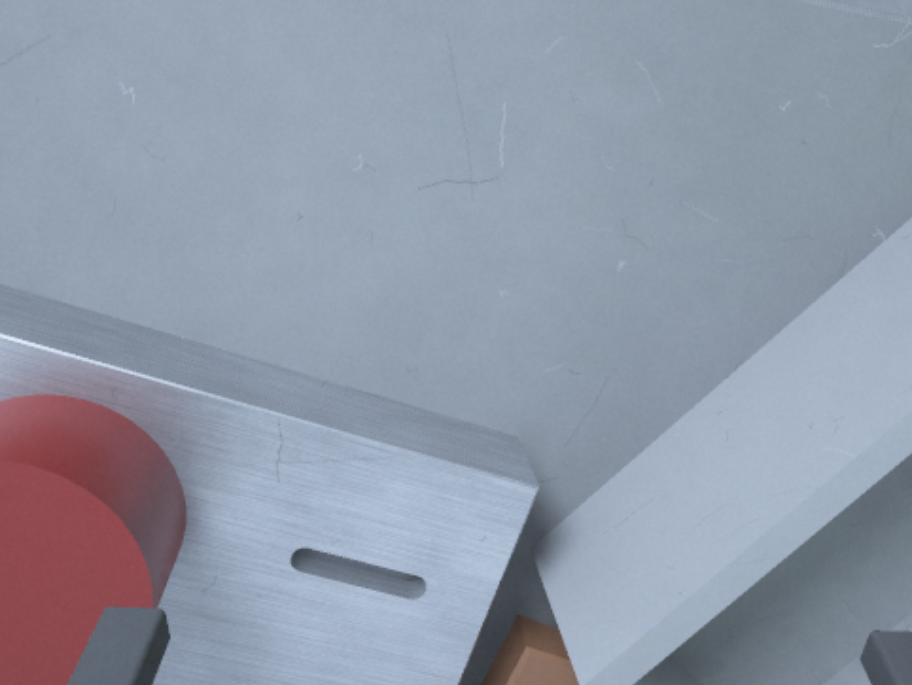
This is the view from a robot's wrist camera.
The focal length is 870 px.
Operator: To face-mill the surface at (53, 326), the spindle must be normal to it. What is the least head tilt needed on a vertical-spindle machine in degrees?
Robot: 90
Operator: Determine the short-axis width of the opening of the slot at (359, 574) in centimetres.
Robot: 0.6
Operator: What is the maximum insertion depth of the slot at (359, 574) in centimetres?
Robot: 0.8
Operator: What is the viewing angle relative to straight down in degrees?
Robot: 18
